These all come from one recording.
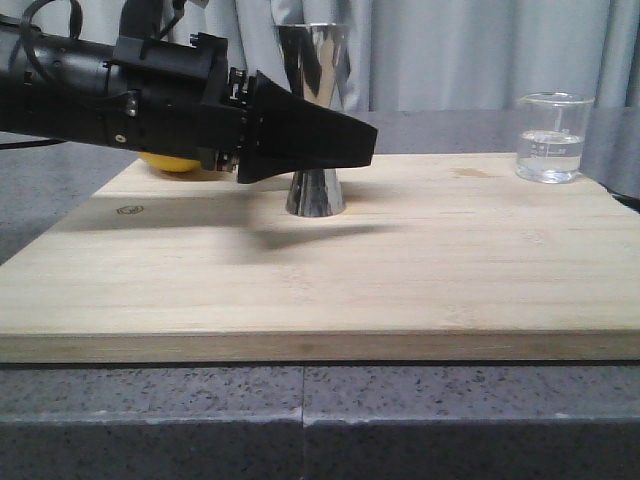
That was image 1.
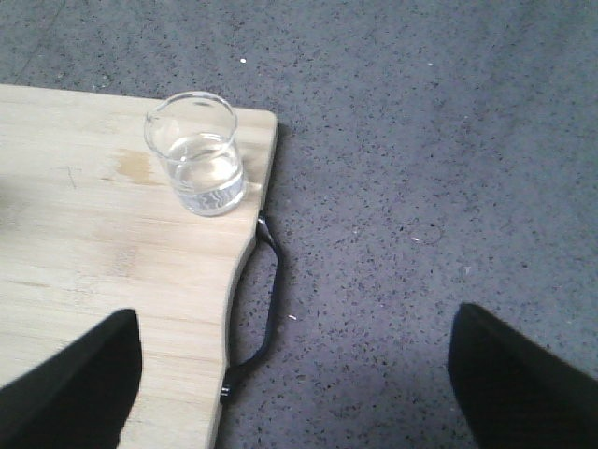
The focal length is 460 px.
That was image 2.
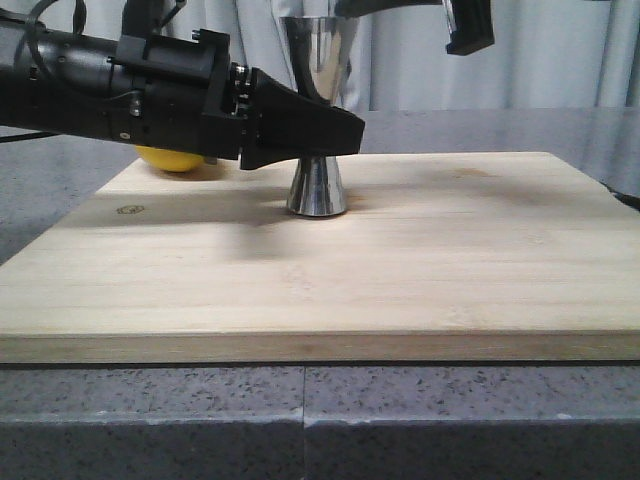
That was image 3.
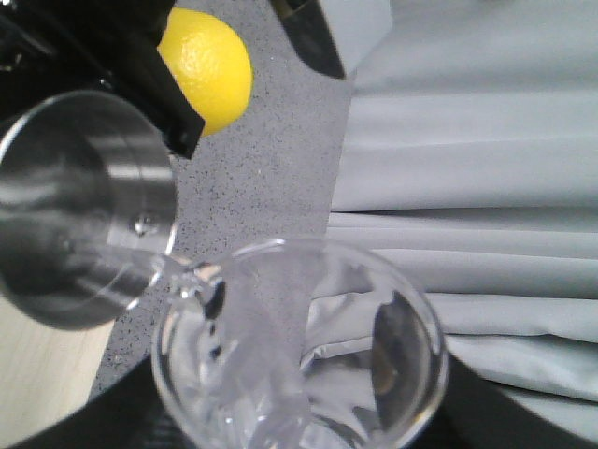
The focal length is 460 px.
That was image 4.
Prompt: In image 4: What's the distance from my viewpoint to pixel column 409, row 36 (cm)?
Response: About 68.2 cm

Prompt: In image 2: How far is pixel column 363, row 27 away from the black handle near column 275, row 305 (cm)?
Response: About 26.3 cm

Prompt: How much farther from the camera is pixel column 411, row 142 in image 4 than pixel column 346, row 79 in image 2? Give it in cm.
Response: 25.4 cm

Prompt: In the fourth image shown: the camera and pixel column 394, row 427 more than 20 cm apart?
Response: No

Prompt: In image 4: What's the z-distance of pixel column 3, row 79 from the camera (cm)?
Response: About 12.7 cm

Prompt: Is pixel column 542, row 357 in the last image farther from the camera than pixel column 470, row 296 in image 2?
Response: Yes

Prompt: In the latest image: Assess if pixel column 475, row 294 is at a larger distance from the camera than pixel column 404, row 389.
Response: Yes

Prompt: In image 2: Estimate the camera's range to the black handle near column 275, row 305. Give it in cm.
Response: About 26.3 cm

